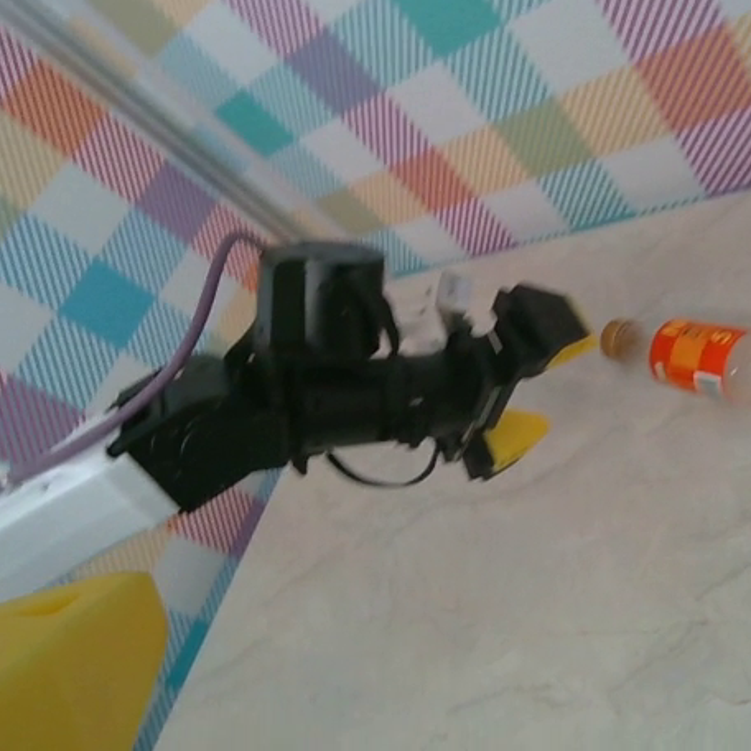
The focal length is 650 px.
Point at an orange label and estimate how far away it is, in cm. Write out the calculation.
Pixel: (687, 351)
Edges: (688, 389), (702, 322)
Span in pixels = sqrt((702 - 688)^2 + (389 - 322)^2) = 68 px
Physical span ≈ 5.4 cm
Distance from the camera = focal length * physical span / span in pixels = 650 * 5.4 / 68 = 51.6 cm
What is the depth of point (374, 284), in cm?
36.1
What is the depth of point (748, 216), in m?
0.628
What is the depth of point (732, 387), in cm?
48.8
